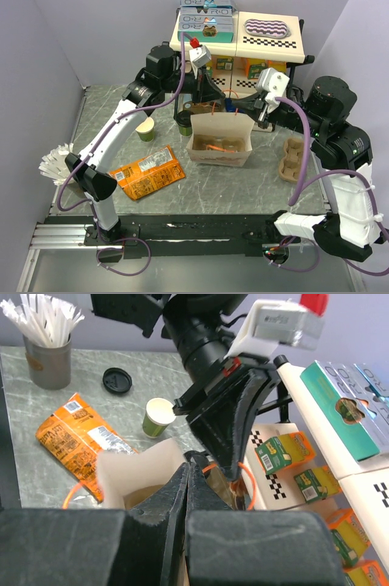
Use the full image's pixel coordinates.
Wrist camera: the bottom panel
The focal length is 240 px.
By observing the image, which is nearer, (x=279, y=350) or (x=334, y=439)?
(x=334, y=439)

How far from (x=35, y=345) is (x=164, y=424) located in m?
0.366

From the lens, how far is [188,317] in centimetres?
25.1

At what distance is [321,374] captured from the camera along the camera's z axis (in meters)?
0.418

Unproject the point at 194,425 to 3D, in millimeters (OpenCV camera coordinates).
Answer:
(-5, -14, 269)

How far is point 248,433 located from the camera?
0.848 feet

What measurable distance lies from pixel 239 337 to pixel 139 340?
2.675ft

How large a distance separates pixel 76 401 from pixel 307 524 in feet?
2.428

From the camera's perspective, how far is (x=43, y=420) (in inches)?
24.94

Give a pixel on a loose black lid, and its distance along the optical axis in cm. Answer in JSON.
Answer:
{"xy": [116, 381], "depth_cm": 78.3}

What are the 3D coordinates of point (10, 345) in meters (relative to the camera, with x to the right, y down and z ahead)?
(-0.583, -0.288, 0.732)

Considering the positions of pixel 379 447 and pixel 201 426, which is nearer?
pixel 201 426

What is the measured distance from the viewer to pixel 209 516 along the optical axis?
34 mm

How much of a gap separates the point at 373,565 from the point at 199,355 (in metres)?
0.537

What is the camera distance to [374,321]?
51.5 cm

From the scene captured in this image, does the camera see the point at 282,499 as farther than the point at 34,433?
No

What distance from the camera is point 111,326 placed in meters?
0.818

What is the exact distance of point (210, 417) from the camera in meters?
0.259
